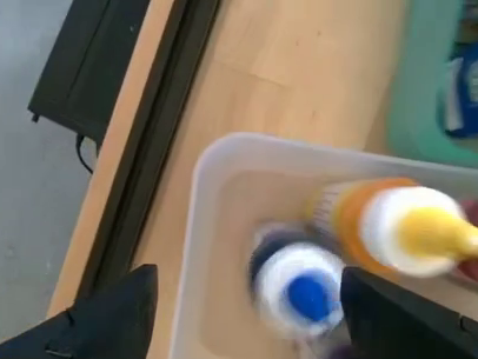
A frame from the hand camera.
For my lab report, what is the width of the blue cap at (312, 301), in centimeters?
I'd estimate 1.3 centimeters.
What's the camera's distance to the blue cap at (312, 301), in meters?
Approximately 0.110 meters.
